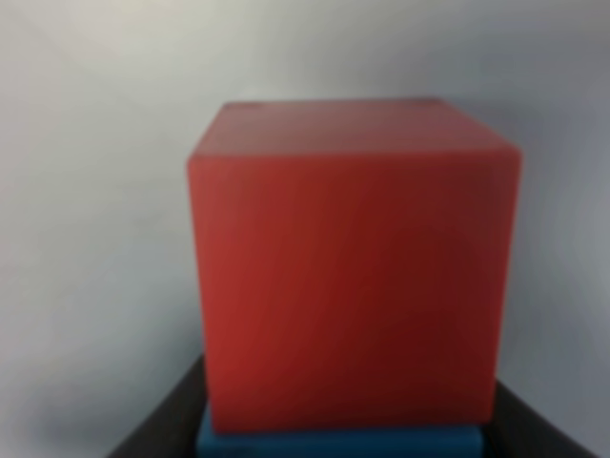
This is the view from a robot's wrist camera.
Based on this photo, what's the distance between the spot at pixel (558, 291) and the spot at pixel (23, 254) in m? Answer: 0.11 m
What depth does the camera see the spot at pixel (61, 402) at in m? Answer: 0.10 m
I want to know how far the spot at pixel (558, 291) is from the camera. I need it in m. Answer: 0.13 m
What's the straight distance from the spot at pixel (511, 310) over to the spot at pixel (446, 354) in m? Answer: 0.05 m
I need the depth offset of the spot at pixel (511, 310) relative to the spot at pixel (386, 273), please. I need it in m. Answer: 0.05 m
